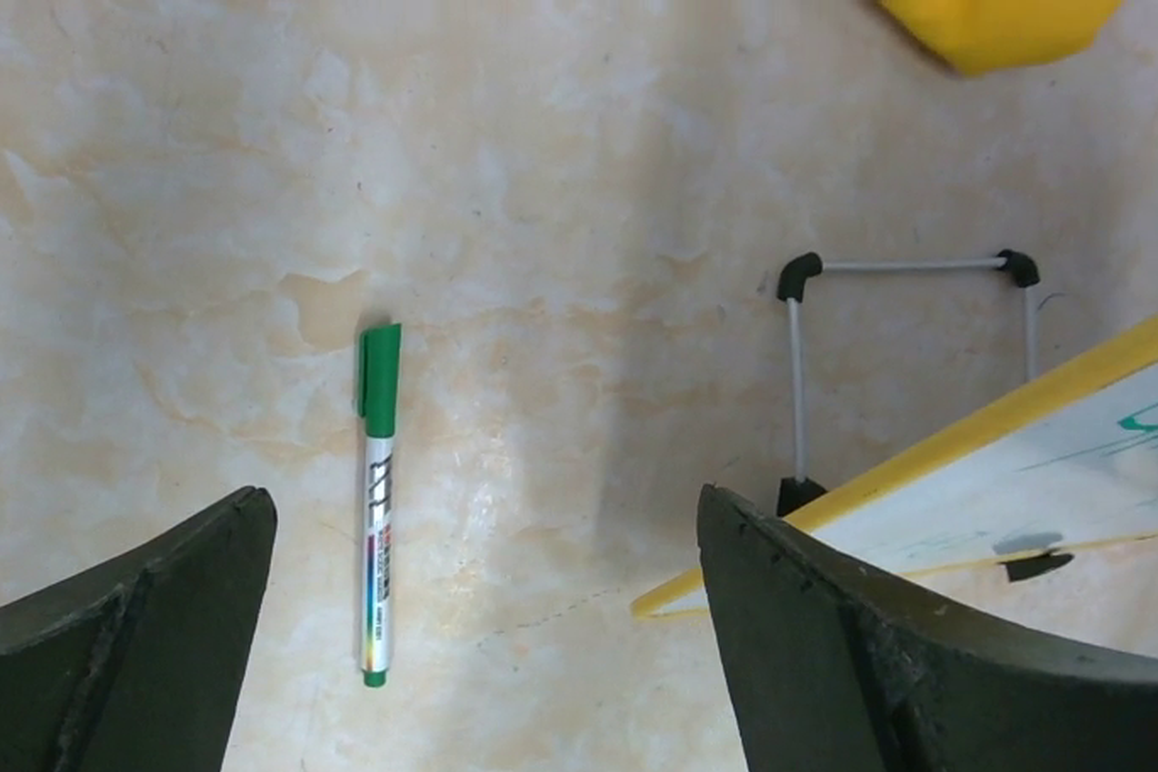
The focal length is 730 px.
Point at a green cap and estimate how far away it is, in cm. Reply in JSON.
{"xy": [383, 337], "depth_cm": 26.4}
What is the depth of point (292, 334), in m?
0.262
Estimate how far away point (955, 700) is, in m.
0.068
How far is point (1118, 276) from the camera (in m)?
0.400
